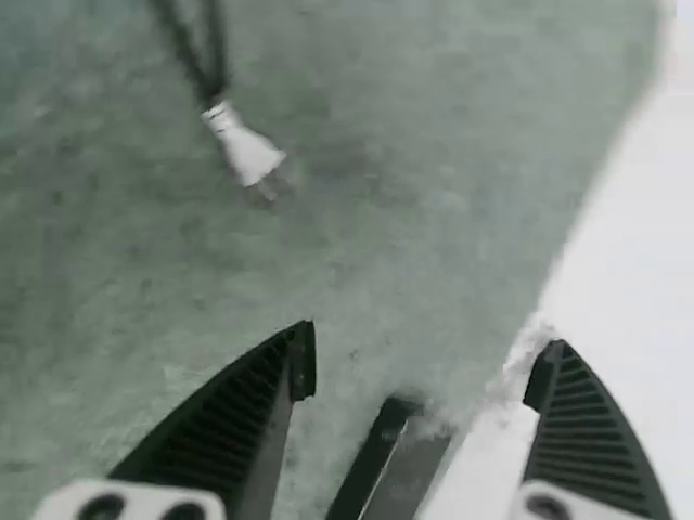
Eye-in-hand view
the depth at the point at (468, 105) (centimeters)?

34.4 cm

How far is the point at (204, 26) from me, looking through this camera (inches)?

8.7 in

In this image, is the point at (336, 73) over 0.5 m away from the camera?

No

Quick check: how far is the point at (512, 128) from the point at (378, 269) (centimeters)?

16.0 cm

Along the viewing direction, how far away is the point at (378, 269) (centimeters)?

33.1 cm

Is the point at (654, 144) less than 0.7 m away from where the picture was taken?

Yes

